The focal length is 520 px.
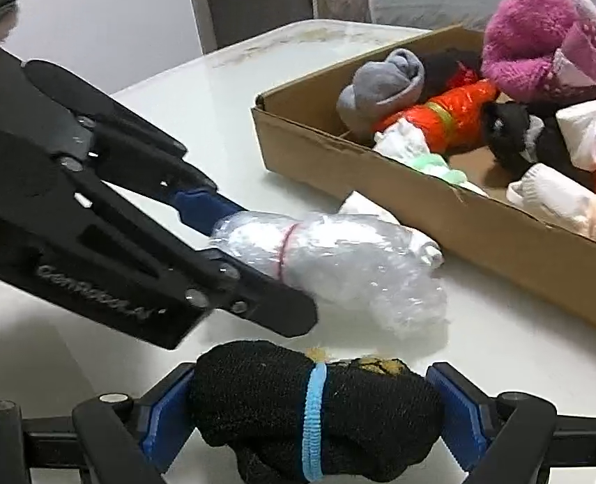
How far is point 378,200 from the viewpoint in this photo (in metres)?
0.250

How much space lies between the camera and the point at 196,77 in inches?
21.74

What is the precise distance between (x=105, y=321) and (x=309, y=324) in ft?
0.273

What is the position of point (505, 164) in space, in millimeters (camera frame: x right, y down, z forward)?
(114, -43, 269)

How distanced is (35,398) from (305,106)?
0.235m

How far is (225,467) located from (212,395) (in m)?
0.066

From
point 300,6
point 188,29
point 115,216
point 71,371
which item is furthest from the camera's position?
point 300,6

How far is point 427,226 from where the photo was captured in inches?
9.10

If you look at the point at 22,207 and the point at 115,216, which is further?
the point at 115,216

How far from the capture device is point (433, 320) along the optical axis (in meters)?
0.187

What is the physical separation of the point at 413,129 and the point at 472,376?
127 millimetres

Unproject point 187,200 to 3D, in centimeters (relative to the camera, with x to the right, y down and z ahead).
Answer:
(-4.5, -1.7, 21.1)

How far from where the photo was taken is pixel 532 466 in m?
0.066

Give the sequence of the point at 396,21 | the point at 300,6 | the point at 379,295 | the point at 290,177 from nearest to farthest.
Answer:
the point at 379,295
the point at 290,177
the point at 396,21
the point at 300,6

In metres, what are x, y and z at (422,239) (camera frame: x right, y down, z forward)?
(0.053, -0.001, 0.217)

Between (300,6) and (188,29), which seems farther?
(300,6)

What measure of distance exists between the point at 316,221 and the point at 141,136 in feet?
0.272

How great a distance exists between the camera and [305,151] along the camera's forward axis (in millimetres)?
281

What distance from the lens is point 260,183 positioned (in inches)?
12.88

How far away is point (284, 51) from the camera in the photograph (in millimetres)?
581

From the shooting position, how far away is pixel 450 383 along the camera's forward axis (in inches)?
4.63

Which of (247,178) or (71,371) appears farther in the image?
(247,178)

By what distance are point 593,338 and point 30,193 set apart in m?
0.206
